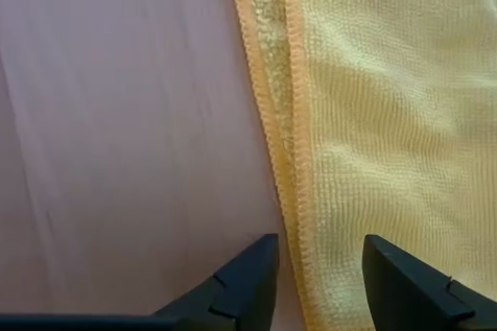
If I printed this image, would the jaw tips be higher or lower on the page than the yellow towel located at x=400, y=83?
The jaw tips are lower in the image.
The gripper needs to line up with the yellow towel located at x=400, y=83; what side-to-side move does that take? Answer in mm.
32 mm to the right, approximately.
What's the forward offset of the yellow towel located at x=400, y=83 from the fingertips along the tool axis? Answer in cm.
Roughly 4.0 cm.
